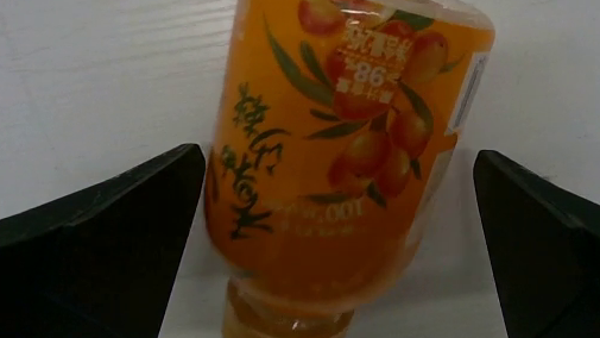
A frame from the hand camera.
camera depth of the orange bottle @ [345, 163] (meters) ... 0.10
